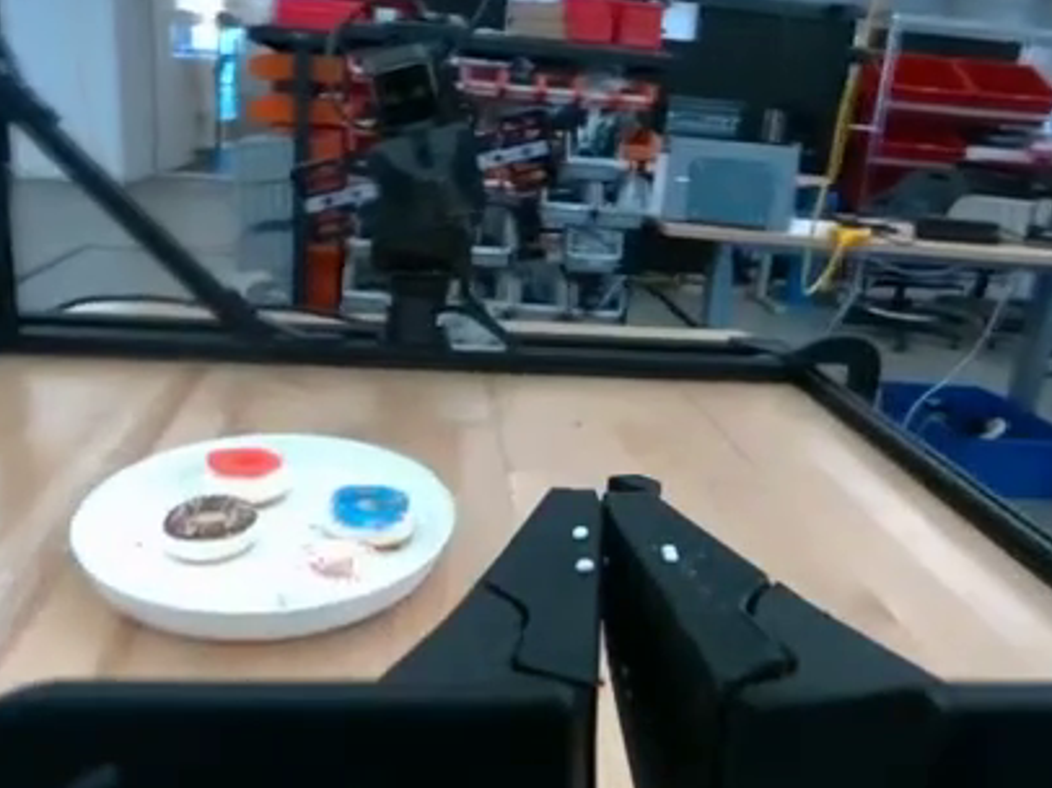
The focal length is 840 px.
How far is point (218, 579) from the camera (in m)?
0.383
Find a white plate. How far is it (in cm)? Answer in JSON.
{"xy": [247, 597], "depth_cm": 37.3}
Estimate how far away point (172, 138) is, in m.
4.629
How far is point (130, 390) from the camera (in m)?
0.646
